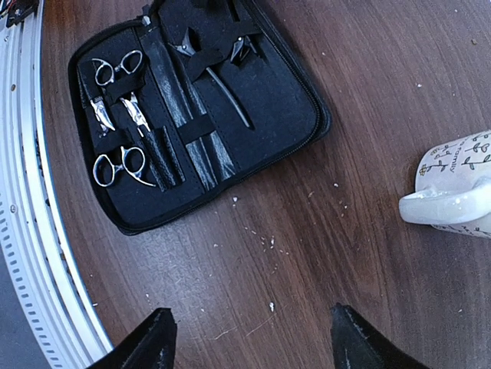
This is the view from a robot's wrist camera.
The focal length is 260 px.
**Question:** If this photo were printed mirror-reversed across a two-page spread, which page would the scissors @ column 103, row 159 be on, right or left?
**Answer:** Right.

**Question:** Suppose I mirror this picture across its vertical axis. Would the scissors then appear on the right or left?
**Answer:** Right.

